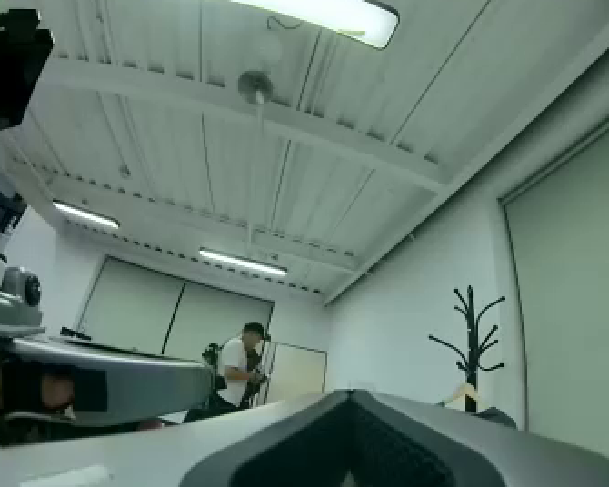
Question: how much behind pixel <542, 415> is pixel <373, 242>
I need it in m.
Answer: 2.33 m

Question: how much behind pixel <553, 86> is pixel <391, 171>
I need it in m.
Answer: 0.94 m

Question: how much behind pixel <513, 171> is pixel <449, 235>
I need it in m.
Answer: 0.57 m

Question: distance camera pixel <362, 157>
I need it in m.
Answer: 1.89 m

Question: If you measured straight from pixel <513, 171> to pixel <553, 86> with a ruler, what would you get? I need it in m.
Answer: 0.61 m

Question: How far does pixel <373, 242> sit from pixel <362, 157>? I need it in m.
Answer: 1.57 m

